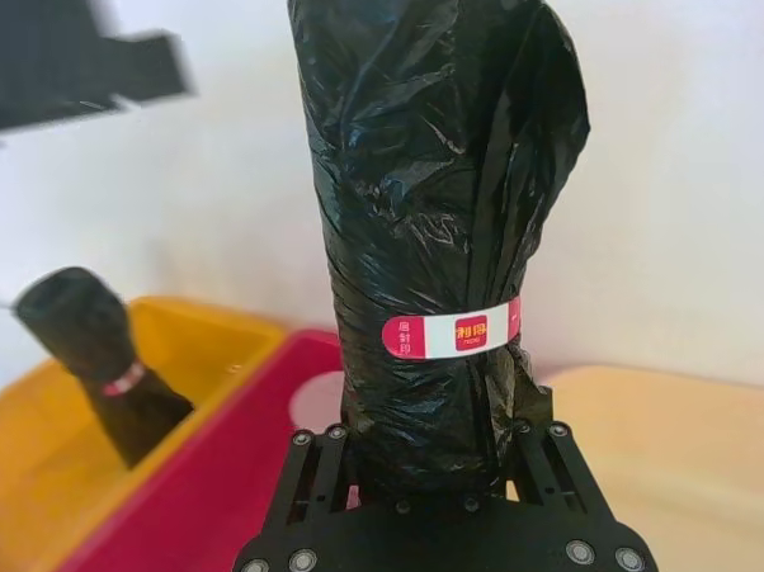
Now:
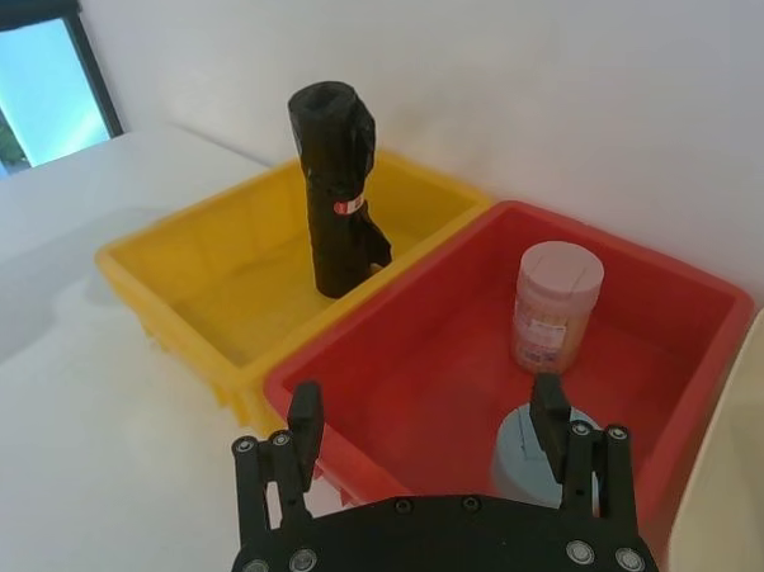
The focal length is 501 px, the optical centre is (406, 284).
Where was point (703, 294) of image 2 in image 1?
hidden
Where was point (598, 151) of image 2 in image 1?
hidden
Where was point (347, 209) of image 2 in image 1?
[117, 389]
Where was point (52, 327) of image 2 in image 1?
out of view
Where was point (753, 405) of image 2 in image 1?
hidden
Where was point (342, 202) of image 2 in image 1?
[109, 384]
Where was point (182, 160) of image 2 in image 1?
out of view
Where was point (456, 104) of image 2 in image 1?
[231, 248]
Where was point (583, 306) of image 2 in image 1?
hidden
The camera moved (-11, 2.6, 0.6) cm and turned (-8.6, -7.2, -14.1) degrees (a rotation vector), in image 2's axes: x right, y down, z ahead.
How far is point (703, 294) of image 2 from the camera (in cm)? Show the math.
Match in image 1: hidden, so can't triangulate
Depth ≈ 31.2 cm
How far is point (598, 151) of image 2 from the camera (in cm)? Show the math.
Match in image 1: hidden, so can't triangulate
Depth ≈ 34.3 cm
